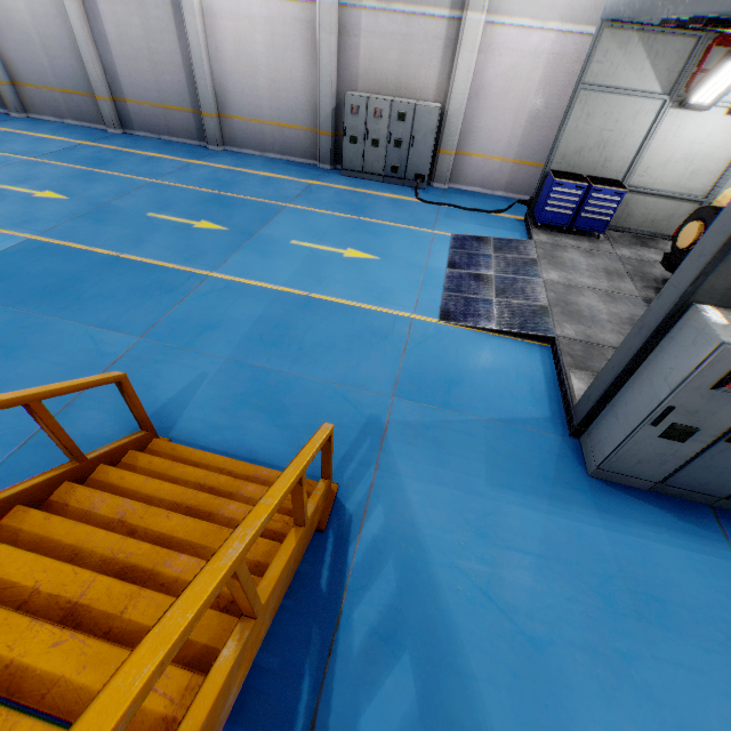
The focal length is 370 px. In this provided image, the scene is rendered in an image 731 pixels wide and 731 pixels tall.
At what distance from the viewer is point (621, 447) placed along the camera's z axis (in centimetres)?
406

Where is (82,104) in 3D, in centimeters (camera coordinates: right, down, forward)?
(-1017, -939, 1315)

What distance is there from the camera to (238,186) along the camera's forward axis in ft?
34.7

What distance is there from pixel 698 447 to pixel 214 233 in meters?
9.15

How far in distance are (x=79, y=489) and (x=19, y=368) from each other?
318cm

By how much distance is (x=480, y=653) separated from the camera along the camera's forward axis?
3.17m

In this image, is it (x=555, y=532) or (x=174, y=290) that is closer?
(x=555, y=532)

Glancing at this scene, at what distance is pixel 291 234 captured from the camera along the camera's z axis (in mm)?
8648

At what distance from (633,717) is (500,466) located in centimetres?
230

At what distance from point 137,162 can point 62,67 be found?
5.26 meters

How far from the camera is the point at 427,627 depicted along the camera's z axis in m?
3.28

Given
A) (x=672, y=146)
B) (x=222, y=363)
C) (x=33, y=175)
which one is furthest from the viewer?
(x=33, y=175)

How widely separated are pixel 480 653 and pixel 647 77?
11290mm

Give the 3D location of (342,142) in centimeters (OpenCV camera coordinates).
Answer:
(-77, -733, 1200)

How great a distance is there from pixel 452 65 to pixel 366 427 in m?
10.8

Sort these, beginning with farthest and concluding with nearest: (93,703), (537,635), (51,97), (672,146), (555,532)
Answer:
(51,97) → (672,146) → (555,532) → (537,635) → (93,703)

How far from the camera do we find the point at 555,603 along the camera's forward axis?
3502 millimetres

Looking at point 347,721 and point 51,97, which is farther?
point 51,97

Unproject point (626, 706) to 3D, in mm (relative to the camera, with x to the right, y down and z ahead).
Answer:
(2144, 2800, 3002)

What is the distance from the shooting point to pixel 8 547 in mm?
2389

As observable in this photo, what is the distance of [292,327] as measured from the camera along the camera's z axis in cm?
617

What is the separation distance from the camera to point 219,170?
11406 millimetres

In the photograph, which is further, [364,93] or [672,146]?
[364,93]
